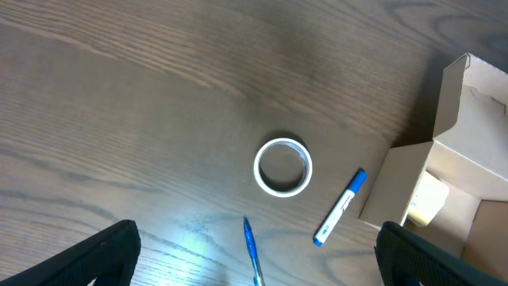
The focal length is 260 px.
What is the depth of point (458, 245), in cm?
43.1
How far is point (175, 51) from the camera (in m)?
0.428
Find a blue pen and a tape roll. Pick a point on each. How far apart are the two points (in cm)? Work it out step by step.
Blue pen: pixel (249, 237), depth ≈ 39.7 cm
Tape roll: pixel (288, 142), depth ≈ 41.0 cm
Difference in the image plane ≈ 15.9 cm
Depth difference = 41.0 − 39.7 = 1.3 cm
Total distance = √(difference in the image plane² + depth difference²) = √(15.9² + 1.3²) = 16.0 cm
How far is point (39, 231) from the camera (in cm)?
37.7
